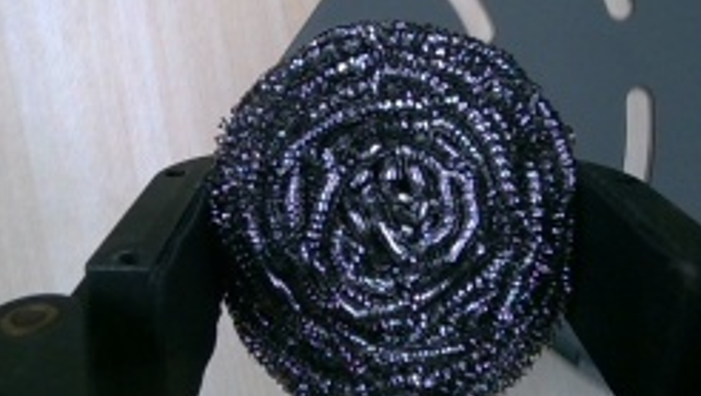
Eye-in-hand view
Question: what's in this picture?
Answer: A round, shiny metal scouring ball held in a black gripper, with a pale wood-grain surface and a dark slotted panel behind it.

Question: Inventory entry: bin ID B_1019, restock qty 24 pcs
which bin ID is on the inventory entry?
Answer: B_1019

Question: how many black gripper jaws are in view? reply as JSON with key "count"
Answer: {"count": 2}

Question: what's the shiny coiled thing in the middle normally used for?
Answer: It's used for scrubbing stuck-on dirt off pots and pans.

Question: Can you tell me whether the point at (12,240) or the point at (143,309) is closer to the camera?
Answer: the point at (143,309)

